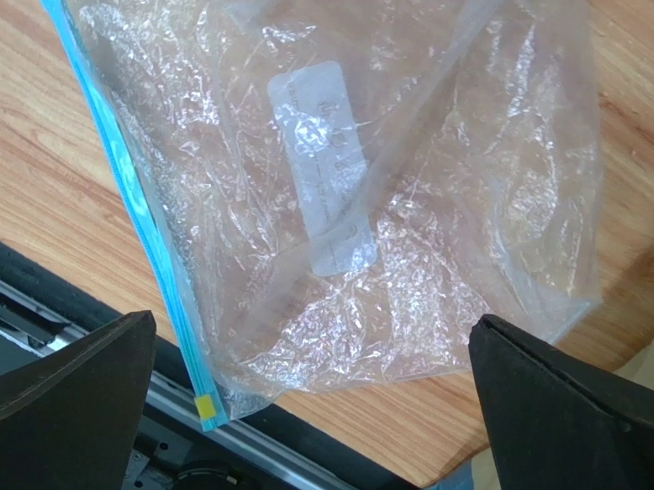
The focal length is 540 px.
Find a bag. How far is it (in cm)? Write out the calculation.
Location: (345, 115)
Edge pixels: (125, 204), (595, 96)
Apparent size = √((595 − 125)² + (204 − 96)²) = 482 px
Real size ≈ 25.8 cm
Depth = focal length × real size ÷ apparent size = 540 × 25.8 ÷ 482 = 28.9 cm
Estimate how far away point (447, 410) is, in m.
0.346
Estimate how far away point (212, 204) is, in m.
0.312
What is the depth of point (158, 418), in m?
0.362
